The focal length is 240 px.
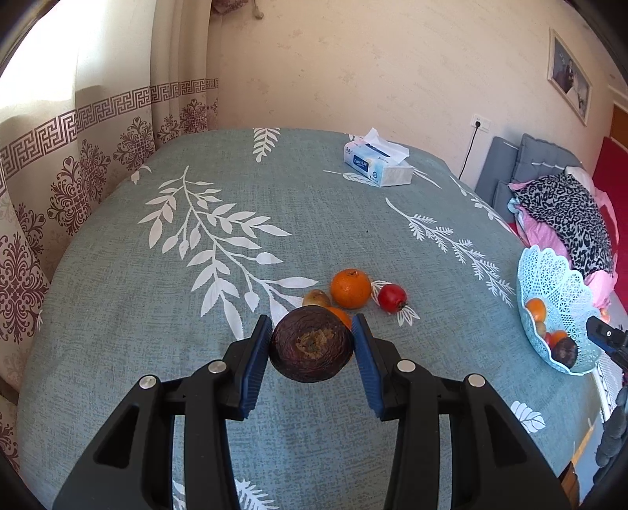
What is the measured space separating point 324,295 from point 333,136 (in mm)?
478

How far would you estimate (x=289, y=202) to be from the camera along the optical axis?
0.346 meters

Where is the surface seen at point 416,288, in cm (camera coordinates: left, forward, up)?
(-12.1, 25.8, -3.3)

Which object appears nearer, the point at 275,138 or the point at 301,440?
the point at 301,440

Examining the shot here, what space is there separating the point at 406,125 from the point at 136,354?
1431 mm

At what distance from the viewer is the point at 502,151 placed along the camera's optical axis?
113.0 cm

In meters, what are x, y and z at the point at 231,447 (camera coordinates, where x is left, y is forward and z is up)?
(0.056, 0.124, -0.131)

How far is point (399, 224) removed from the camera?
1.133 ft

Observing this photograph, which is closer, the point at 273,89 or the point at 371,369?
the point at 371,369

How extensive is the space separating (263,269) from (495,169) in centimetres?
173.4

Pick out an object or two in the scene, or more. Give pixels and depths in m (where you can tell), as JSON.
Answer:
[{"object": "tissue box", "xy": [377, 164], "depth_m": 0.407}, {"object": "dark brown wrinkled fruit", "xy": [311, 349], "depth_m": 0.102}, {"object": "kiwi", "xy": [316, 299]}, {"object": "red fruit", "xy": [391, 298], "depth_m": 0.220}]

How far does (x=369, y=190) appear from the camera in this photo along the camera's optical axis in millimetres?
402

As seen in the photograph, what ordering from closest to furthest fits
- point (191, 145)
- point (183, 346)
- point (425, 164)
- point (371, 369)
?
point (371, 369), point (183, 346), point (191, 145), point (425, 164)

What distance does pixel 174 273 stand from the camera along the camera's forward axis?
0.749ft

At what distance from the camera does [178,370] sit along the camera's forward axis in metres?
0.157

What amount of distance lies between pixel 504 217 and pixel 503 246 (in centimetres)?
129.9

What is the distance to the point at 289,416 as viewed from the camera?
0.148 m

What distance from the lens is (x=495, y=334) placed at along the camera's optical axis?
0.216 meters
